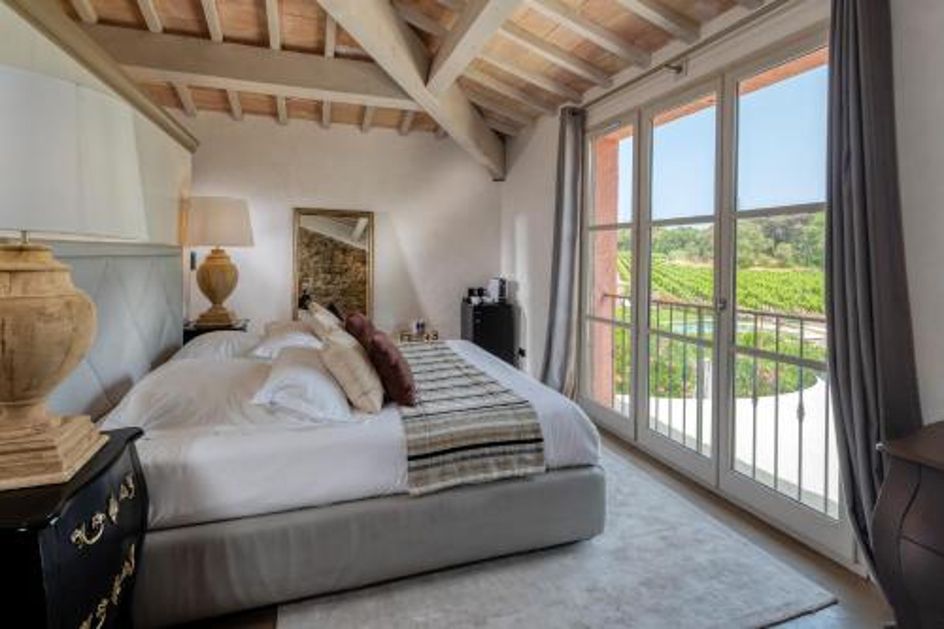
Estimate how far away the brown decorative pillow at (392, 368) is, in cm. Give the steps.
Edges: (377, 329), (408, 406)
True size ≈ 36.4 cm
Size in pixels = √((408 − 377)² + (406 − 329)²) = 83 px
Focal length ≈ 530 px
Depth = focal length × true size / size in pixels = 530 × 36.4 / 83 = 232.4 cm
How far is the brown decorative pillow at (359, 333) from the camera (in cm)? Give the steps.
Edges: (343, 318), (370, 347)
True size ≈ 18.8 cm
Size in pixels = √((370 − 343)² + (347 − 318)²) = 40 px
Depth = focal length × true size / size in pixels = 530 × 18.8 / 40 = 249.1 cm
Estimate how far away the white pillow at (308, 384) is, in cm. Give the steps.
Edges: (251, 401), (348, 401)
True size ≈ 37.8 cm
Size in pixels = 348 − 251 = 97 px
Depth = focal length × true size / size in pixels = 530 × 37.8 / 97 = 206.5 cm
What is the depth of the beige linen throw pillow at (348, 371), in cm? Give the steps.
Edges: (328, 334), (380, 410)
True size ≈ 39.3 cm
Size in pixels = √((380 − 328)² + (410 − 334)²) = 92 px
Depth = focal length × true size / size in pixels = 530 × 39.3 / 92 = 226.4 cm
